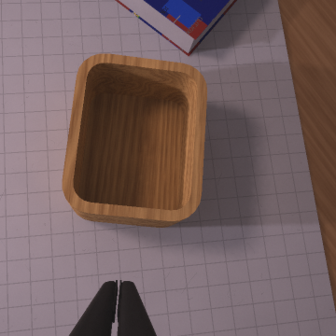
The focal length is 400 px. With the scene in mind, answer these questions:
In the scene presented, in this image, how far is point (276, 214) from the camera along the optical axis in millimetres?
324

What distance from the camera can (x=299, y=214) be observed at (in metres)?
0.327

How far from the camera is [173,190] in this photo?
0.312 metres

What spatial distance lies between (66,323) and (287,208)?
0.190 m

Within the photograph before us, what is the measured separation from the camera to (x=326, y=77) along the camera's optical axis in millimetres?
360

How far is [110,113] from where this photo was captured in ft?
1.045

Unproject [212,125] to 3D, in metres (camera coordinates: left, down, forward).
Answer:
(-0.036, -0.035, 0.332)

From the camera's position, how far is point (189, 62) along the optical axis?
34.2 centimetres

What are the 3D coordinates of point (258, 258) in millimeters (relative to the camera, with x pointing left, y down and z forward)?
(-70, 70, 314)

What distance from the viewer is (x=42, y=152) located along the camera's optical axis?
30.6 cm

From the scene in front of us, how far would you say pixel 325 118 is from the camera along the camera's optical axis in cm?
35.1

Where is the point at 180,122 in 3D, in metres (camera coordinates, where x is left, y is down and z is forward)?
(-0.010, -0.037, 0.325)

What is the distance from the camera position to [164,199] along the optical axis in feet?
1.016
